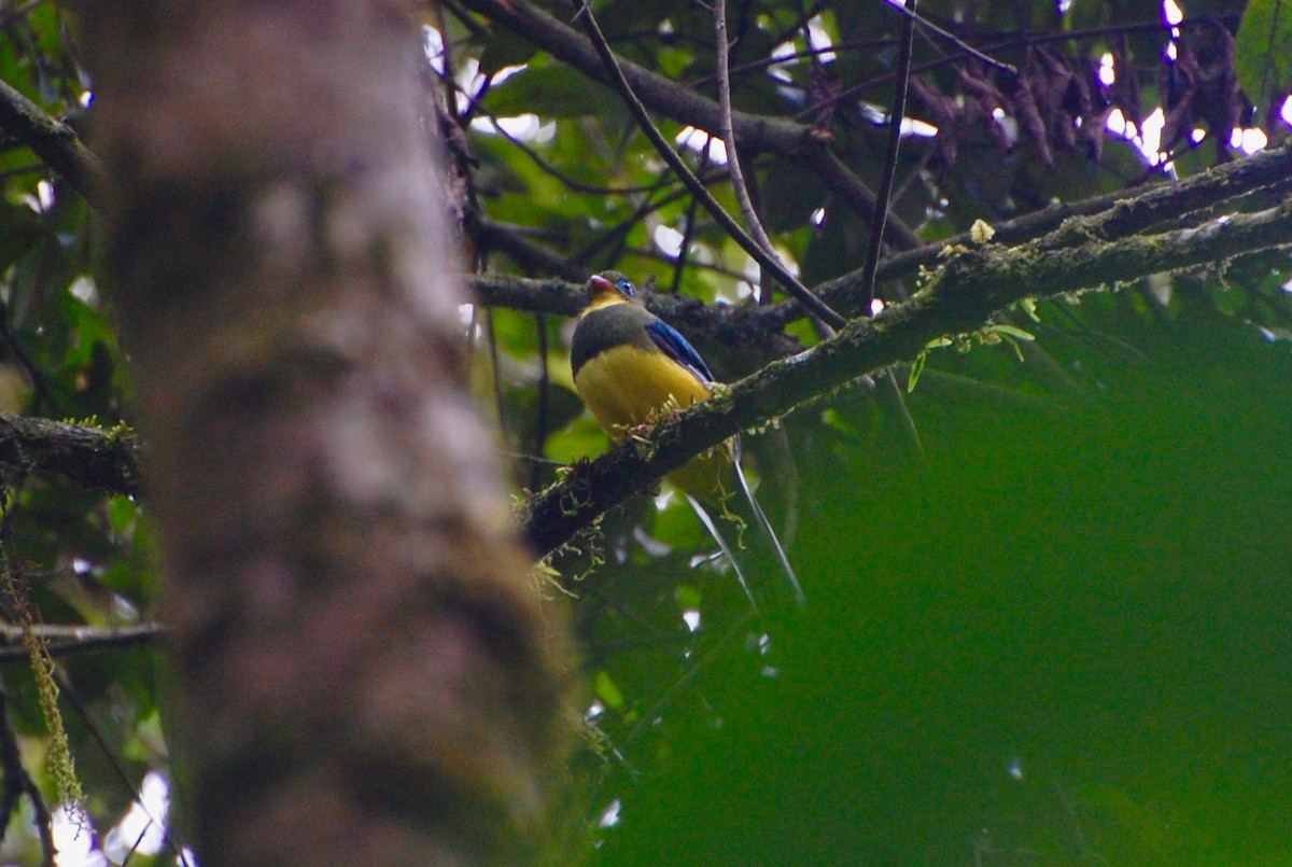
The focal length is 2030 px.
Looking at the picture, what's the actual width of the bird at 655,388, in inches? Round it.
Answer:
Probably around 3 inches.
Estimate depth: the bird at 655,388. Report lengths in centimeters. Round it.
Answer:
Roughly 128 centimeters.
